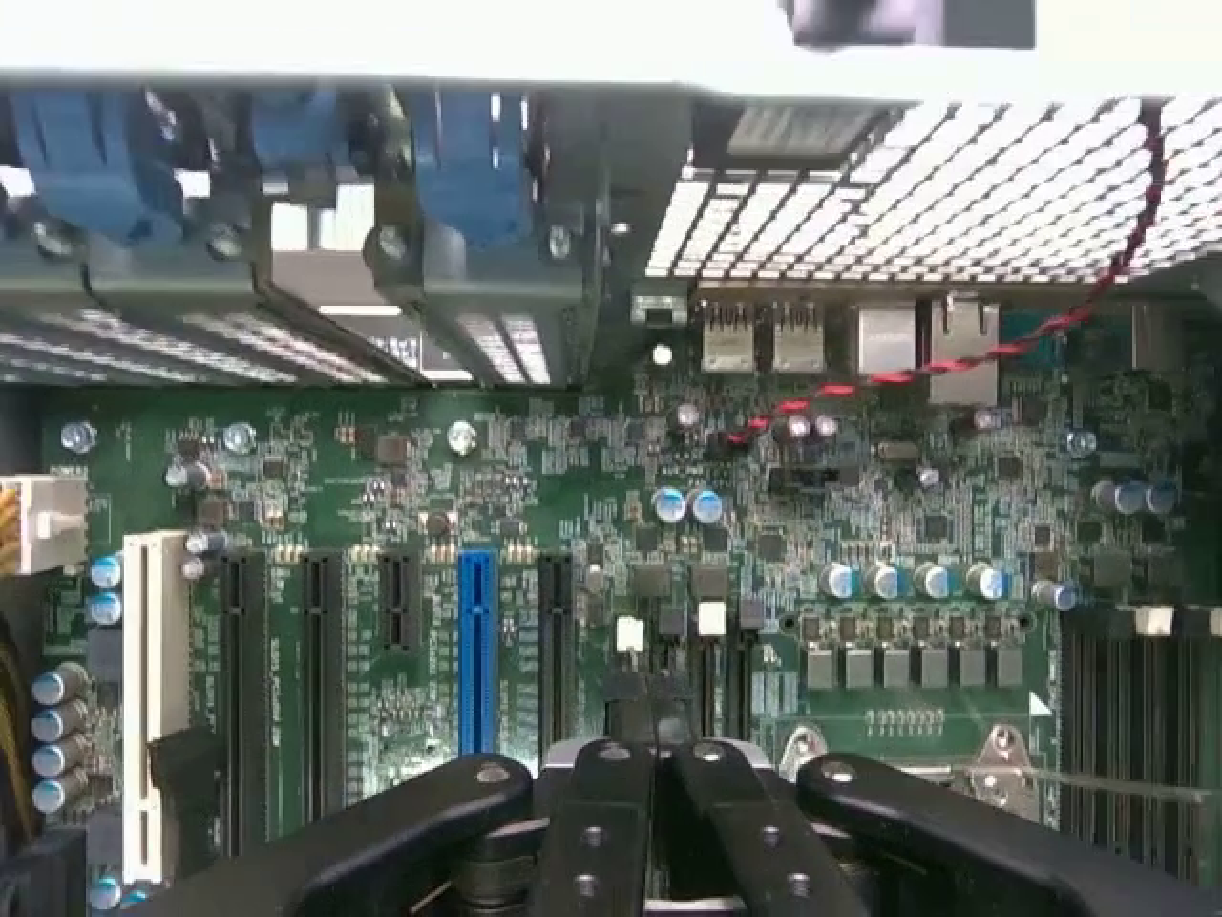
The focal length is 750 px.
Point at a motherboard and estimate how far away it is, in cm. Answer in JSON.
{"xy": [413, 577], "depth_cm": 19.7}
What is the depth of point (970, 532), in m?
0.207
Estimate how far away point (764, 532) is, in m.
0.205
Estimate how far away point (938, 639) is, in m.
0.206
